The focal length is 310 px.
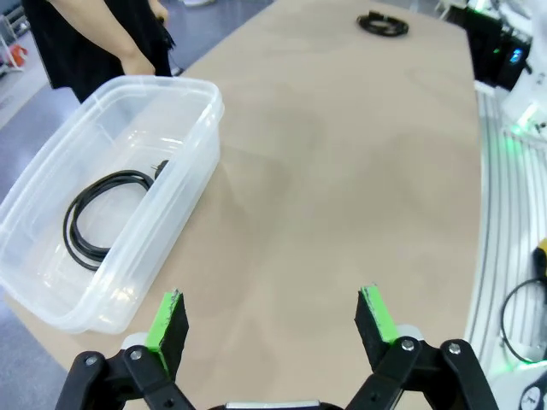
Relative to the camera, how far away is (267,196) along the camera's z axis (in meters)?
0.41

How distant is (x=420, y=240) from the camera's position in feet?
1.19

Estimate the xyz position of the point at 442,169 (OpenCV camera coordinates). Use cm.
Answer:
(26.1, -6.3, 42.4)

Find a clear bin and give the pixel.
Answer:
(189, 175)

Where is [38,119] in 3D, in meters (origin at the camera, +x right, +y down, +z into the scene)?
(-2.080, -0.813, 2.105)

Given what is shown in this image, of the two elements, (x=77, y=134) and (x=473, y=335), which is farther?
(x=473, y=335)

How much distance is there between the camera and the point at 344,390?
0.900 feet

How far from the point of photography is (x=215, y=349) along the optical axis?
11.99 inches

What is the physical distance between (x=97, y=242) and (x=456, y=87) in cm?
72.3

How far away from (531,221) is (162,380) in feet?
2.52

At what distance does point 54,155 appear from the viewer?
34.0 cm

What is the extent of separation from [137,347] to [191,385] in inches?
9.22

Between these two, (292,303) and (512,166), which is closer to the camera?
(292,303)

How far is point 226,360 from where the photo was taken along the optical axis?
29.8 centimetres

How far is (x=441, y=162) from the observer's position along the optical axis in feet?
1.42

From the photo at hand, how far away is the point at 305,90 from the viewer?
536 millimetres

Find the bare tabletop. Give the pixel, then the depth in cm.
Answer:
(342, 163), 43.6 cm

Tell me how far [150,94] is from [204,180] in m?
0.15

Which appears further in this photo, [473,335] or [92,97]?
[473,335]
